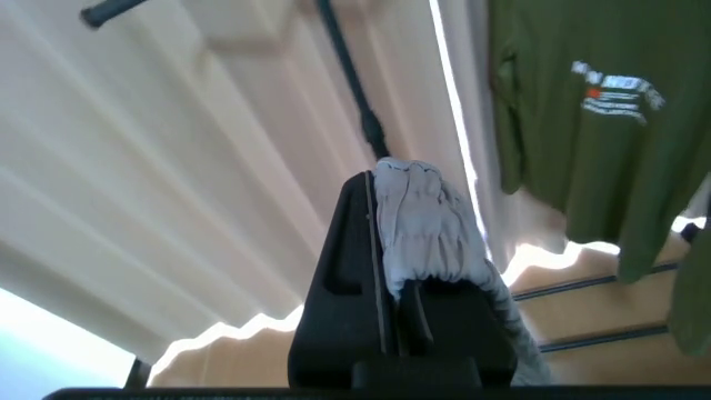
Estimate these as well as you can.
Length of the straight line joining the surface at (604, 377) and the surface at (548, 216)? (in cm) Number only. 42.5
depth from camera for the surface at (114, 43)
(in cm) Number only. 55.8
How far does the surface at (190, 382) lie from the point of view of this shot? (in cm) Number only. 134.0
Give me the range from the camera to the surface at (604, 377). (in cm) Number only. 88.3
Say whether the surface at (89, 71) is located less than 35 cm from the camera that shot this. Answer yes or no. no
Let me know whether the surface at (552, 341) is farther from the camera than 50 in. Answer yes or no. no
